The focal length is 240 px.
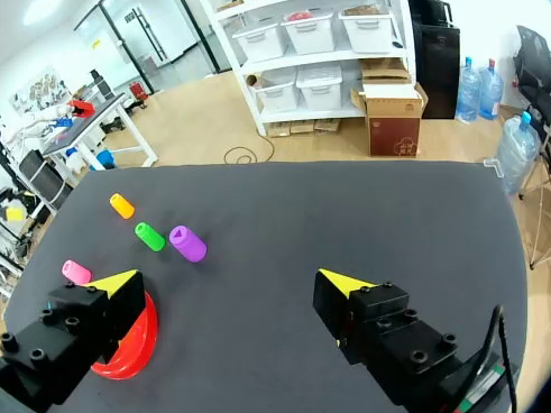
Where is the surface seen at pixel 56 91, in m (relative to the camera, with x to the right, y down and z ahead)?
(-3.540, -1.898, 2.297)

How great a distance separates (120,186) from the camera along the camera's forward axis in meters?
0.544

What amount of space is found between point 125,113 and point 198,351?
220.7 cm

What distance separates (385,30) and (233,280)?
1.385m

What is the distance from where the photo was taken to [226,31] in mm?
1303

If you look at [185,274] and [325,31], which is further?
[325,31]

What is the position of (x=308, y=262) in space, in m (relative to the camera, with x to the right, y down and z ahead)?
(0.043, 0.072, 0.303)

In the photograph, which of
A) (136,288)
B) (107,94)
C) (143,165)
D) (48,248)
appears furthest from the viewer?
(107,94)

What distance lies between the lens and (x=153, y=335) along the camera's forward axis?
266 millimetres

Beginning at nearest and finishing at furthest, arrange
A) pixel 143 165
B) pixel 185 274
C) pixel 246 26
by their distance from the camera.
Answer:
pixel 185 274, pixel 246 26, pixel 143 165

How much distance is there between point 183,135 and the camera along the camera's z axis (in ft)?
7.347

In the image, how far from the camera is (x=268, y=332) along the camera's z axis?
256 millimetres

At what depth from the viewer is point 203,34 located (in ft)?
9.749

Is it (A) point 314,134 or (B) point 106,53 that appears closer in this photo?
(A) point 314,134

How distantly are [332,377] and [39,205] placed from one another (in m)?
3.441

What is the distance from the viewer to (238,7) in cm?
100.4

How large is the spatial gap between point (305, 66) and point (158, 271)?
66.99 inches

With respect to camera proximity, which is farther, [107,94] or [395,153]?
[107,94]

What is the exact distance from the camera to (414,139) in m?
1.237

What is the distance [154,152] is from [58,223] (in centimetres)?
187.3

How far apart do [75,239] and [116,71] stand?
5.005 meters

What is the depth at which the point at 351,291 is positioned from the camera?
0.275 feet

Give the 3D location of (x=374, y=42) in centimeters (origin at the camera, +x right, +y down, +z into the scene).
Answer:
(59.4, -88.1, 100.2)
